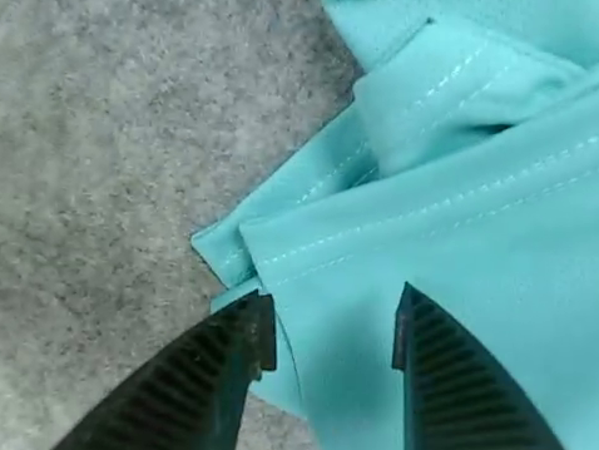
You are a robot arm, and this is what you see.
Question: Depth to the point at [112, 147], please. (in mm) Roughly is fine. Reply in plain English.
Answer: Estimated at 142 millimetres.

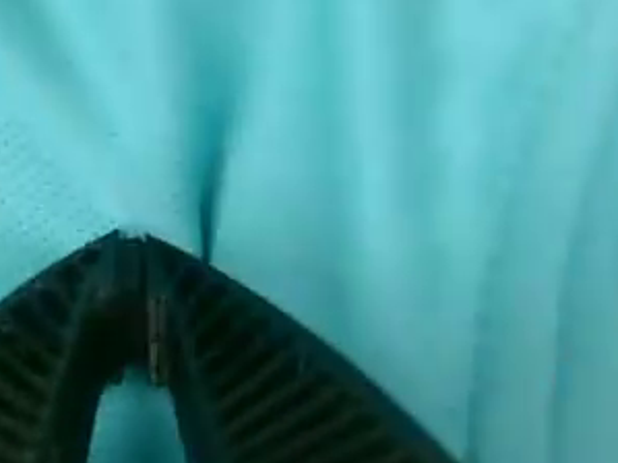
Question: Depth to the point at [251, 344], please. (in mm) Roughly is fine. Reply in plain English.
Answer: Estimated at 111 millimetres.

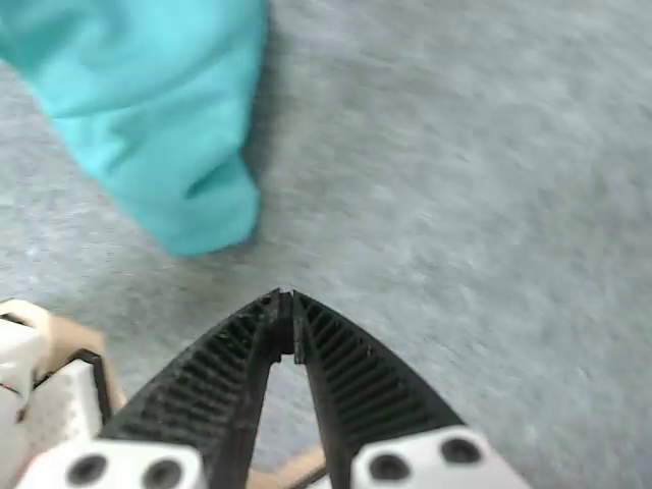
Question: Depth to the point at [14, 39], please. (in mm) Roughly is fine. Reply in plain English.
Answer: Estimated at 276 millimetres.

